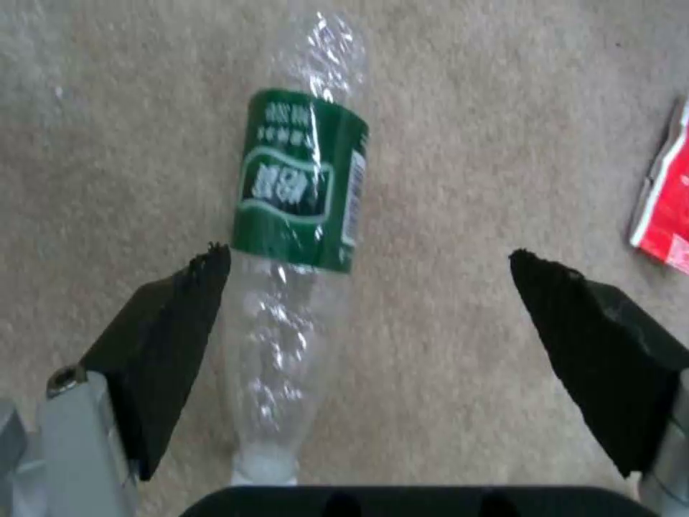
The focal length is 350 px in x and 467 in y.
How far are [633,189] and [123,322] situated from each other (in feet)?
1.462

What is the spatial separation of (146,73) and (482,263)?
0.246 metres

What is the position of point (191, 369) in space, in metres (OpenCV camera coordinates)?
(-0.042, 0.022, 0.095)

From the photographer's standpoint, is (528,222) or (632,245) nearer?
(528,222)

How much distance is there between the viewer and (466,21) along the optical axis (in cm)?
27.1

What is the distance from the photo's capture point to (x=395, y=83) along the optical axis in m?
0.245

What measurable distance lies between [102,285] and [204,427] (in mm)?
79

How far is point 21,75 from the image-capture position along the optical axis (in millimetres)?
166

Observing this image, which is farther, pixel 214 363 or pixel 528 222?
pixel 528 222

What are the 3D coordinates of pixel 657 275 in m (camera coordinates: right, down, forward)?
(0.332, 0.013, 0.370)

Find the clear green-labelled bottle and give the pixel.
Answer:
(294, 216)

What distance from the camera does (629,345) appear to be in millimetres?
83

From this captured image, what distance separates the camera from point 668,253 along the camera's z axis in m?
0.354

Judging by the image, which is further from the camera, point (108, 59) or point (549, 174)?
point (549, 174)

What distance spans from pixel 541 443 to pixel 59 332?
351 mm

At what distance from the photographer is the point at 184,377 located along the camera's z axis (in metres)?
0.091

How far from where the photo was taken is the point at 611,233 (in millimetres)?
340

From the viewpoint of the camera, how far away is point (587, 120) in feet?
1.075
